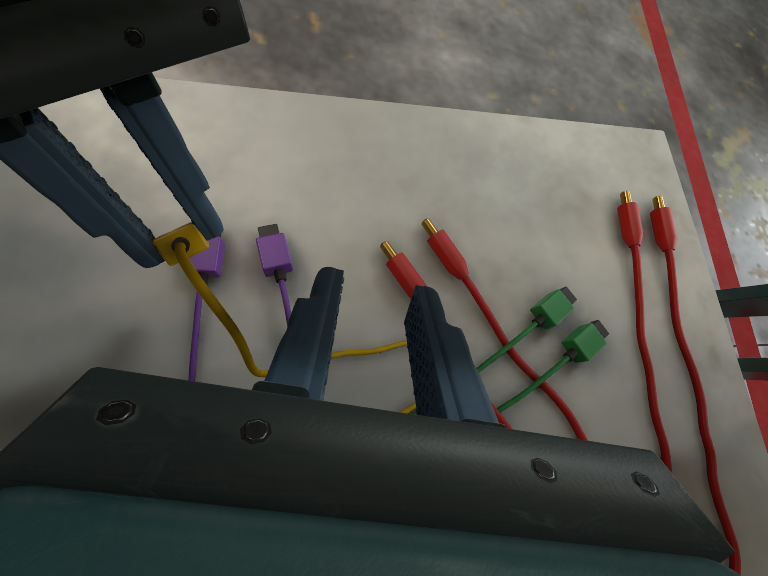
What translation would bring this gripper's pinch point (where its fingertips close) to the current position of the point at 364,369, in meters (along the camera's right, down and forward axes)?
(-0.010, 0.054, 0.092)

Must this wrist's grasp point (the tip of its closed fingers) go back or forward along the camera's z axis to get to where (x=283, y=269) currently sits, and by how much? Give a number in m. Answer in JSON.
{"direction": "forward", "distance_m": 0.090}

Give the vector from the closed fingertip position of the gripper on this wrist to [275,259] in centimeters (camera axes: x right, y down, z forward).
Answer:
(-7.1, -2.3, 8.5)

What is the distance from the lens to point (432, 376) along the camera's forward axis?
0.338 feet

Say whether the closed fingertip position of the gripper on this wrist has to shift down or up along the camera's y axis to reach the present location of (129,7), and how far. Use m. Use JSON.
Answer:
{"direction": "up", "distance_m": 0.073}

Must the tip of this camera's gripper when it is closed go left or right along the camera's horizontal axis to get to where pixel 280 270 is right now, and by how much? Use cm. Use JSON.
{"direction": "left", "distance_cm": 6.8}

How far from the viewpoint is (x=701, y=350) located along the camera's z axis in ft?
0.992

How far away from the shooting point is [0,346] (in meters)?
0.209

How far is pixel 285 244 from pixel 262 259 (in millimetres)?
19

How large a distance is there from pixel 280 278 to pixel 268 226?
0.042 meters

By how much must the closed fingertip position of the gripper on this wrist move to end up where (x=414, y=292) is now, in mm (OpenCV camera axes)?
(17, -2, -4)

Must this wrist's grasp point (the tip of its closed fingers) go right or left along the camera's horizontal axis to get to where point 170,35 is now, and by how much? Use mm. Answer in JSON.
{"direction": "left", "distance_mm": 54}

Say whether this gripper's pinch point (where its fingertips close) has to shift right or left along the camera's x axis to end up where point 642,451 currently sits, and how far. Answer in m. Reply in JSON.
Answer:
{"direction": "right", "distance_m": 0.058}

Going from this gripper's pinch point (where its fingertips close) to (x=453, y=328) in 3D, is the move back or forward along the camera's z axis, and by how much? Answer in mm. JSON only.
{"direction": "back", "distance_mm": 30}

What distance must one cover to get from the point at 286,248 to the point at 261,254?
0.017 metres

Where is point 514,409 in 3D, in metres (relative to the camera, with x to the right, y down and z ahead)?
(0.097, 0.090, 0.257)

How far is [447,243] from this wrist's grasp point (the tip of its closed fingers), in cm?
13.1

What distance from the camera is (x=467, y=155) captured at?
31.4 cm

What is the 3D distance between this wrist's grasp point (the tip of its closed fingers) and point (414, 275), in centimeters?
10.5

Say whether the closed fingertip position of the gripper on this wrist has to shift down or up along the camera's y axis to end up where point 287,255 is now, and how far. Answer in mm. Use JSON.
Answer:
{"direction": "up", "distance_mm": 26}
